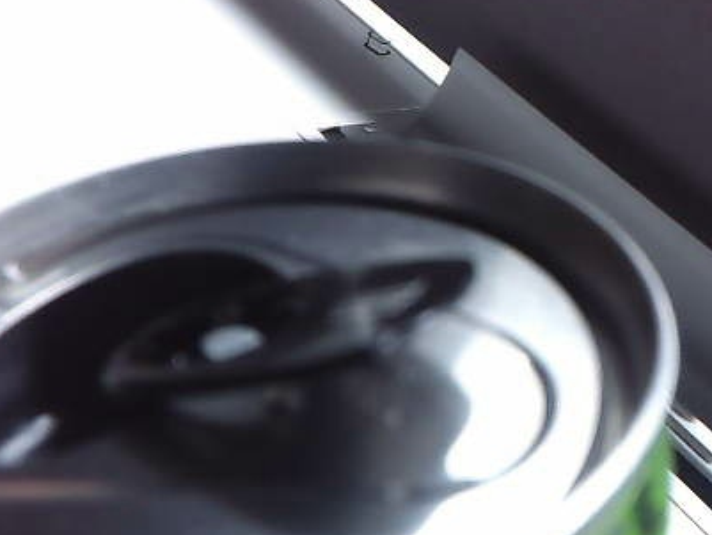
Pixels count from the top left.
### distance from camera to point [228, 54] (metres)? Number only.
0.522

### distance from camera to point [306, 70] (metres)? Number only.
0.544

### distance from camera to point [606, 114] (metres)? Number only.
0.470

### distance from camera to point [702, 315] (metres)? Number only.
0.414

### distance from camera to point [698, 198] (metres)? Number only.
0.437

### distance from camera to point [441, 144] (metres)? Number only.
0.518

